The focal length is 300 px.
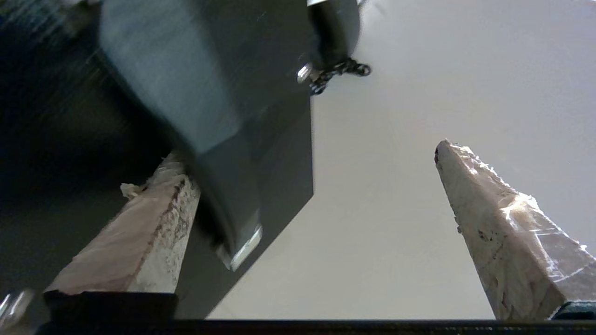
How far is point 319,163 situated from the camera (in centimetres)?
41.6

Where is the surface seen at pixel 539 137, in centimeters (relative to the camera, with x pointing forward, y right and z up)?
(30.2, 25.2, 3.2)

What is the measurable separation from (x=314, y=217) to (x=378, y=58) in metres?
0.231

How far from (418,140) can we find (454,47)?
4.57 inches

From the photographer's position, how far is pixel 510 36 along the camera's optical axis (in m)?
0.320

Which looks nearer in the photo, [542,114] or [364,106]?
[542,114]

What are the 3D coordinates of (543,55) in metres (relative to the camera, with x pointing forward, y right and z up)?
(0.304, 0.258, 0.118)

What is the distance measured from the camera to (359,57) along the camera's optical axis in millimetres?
404

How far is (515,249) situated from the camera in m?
0.075

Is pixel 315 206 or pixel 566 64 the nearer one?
pixel 566 64

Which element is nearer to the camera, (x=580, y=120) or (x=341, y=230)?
(x=580, y=120)

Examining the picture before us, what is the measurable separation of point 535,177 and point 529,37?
15.0 cm

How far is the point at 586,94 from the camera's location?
0.287 meters

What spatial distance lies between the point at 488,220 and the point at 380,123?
30.9 centimetres

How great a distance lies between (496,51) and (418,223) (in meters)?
0.215

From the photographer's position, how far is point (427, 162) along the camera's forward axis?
1.156 feet

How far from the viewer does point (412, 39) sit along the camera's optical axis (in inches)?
14.64

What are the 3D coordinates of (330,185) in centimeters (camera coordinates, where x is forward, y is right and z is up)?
(40.7, 4.6, -2.3)

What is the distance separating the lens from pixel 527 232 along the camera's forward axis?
0.249ft

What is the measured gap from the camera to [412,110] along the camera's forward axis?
36.2 cm

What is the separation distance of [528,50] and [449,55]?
7.7 cm
